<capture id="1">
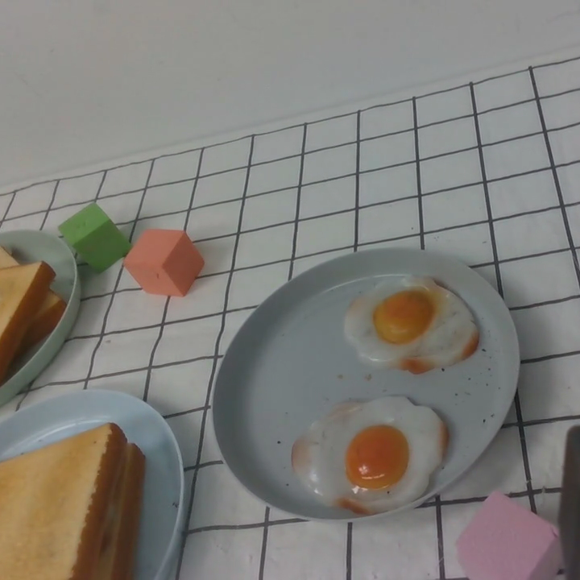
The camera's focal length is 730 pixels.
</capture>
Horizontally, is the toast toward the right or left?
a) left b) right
a
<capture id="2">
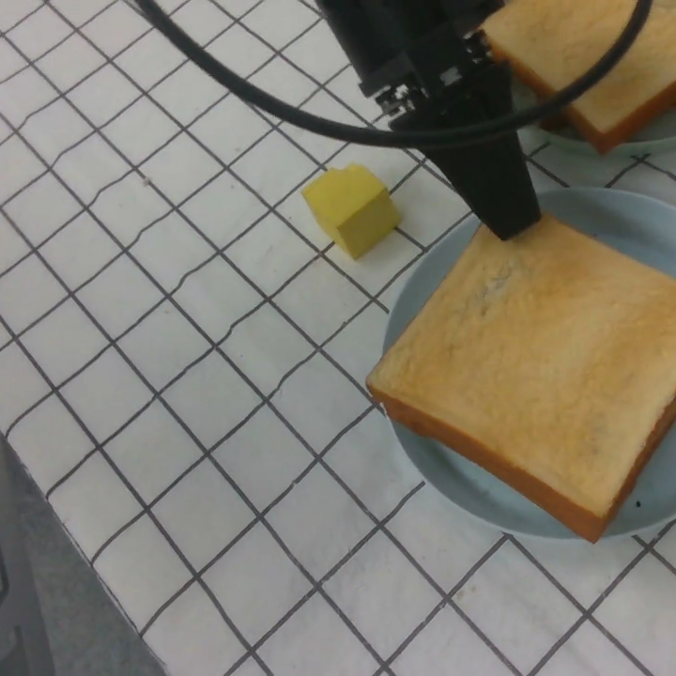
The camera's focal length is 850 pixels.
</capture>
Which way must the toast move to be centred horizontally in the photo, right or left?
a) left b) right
a
